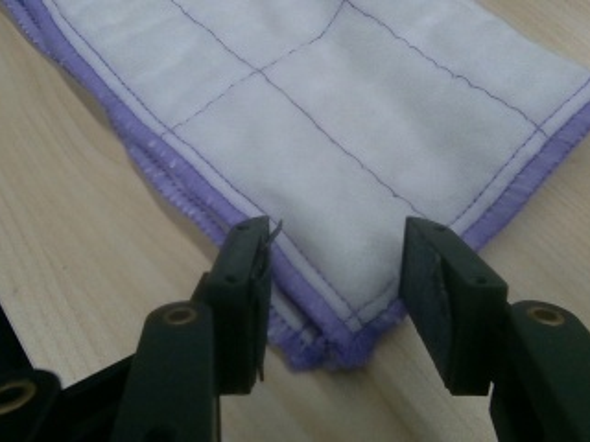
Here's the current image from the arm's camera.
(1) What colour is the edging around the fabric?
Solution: Purple
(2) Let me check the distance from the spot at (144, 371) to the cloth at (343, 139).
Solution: Approx. 10 cm.
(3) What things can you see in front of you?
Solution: A stitched cloth, a wooden-looking surface and gripper fingers
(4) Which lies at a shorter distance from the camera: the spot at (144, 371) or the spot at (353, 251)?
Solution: The spot at (144, 371).
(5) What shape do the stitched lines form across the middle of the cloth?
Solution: The stitched lines cross to form a grid of four-sided panels.
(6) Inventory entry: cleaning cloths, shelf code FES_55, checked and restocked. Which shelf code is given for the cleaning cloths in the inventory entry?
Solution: The shelf code given for the cleaning cloths is FES_55.
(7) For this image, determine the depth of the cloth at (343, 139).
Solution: Approx. 14 cm.
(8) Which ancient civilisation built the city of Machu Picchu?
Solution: The Inca
